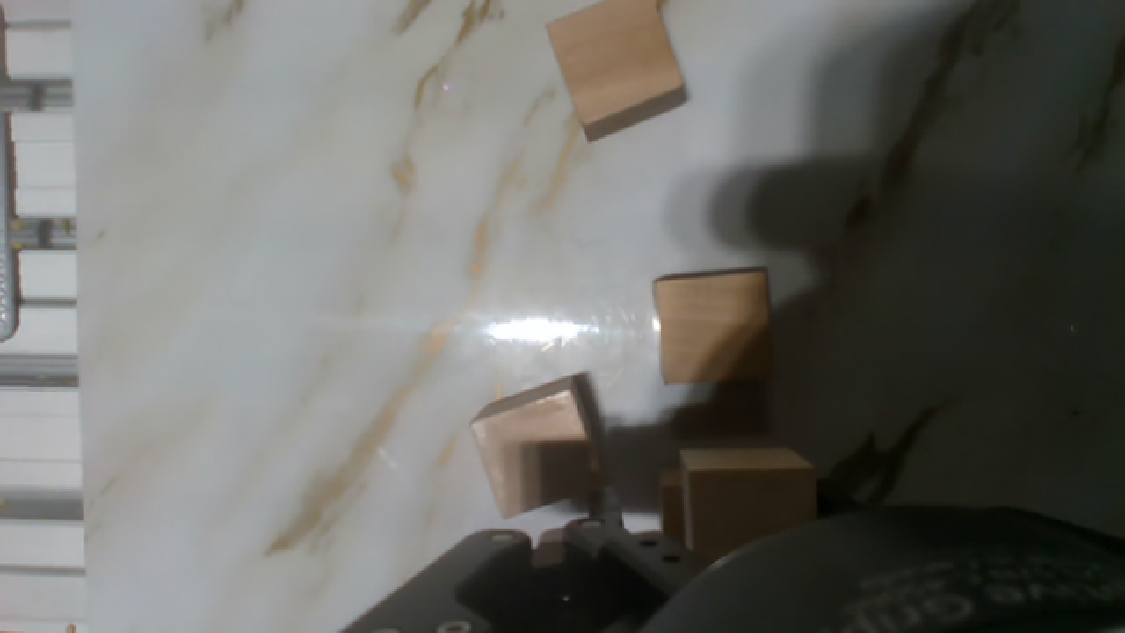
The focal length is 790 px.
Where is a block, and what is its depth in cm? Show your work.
Position in the image: (610, 43)
Opposite edges: (567, 82), (669, 44)
Apparent span = √((669 - 567)² + (82 - 44)²) = 109 px
True span ≈ 2.9 cm
Distance = focal length × true span / apparent span = 790 × 2.9 / 109 = 21.0 cm
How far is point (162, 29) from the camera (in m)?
0.255
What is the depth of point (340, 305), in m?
0.255
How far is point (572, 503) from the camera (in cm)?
25.2
